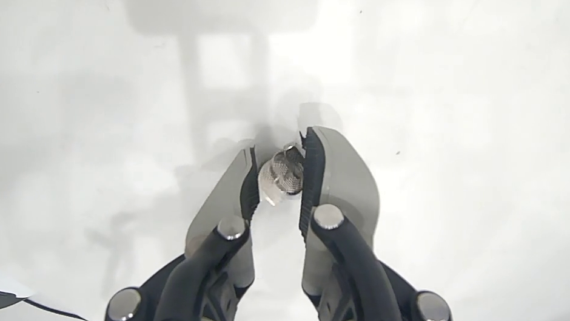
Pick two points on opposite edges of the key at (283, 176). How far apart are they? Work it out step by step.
Actual span ≈ 1.9 cm
Opposite edges: (273, 156), (292, 195)
Apparent span = √((292 - 273)² + (195 - 156)²) = 43 px
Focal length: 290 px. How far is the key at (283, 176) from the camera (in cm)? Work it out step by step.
Distance from the camera = focal length · actual span / apparent span = 290 · 1.9 / 43 = 12.8 cm
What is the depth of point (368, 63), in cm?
11.9
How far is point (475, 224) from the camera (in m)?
0.172
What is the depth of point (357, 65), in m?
0.119
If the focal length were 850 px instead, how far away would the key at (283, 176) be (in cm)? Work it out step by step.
Distance from the camera = focal length · actual span / apparent span = 850 · 1.9 / 43 = 37.6 cm
